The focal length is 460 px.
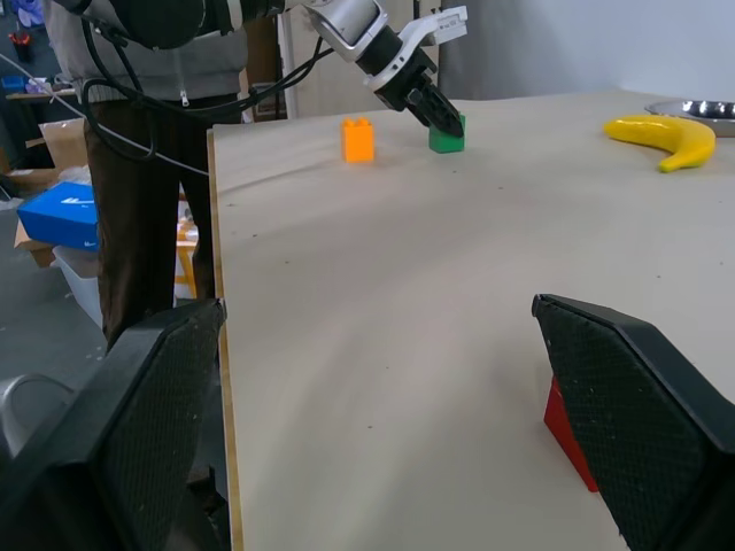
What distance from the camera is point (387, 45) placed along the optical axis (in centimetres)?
44.4

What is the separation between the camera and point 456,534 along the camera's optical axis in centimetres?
13.1

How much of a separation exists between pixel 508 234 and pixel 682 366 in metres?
0.25

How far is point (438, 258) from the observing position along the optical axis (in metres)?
0.28

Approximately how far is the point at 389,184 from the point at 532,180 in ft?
0.43

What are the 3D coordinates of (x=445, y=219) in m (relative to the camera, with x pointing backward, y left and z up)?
(-0.340, -0.064, 0.040)

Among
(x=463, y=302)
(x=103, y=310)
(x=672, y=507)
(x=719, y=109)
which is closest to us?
(x=672, y=507)

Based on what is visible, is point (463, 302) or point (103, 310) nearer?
point (463, 302)

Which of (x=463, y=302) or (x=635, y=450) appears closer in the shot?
(x=635, y=450)

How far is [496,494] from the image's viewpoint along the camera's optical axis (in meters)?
0.14

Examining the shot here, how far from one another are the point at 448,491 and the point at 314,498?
0.04m

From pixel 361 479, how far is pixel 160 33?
1.219 feet

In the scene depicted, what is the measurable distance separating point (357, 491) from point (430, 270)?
152 mm

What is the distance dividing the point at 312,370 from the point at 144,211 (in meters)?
0.89

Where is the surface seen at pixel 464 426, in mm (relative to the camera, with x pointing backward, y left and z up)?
(-168, -39, -57)

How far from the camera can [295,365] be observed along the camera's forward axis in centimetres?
20.5

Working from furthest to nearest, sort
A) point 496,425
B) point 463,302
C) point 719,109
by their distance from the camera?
point 719,109 → point 463,302 → point 496,425

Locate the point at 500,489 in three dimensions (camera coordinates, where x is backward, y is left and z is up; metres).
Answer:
(-0.143, -0.045, -0.069)

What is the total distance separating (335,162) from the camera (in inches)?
19.38

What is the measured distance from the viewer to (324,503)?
0.472 ft

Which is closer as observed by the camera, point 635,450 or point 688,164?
point 635,450

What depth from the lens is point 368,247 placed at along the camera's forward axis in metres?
0.31

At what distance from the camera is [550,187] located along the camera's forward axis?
39.4 centimetres
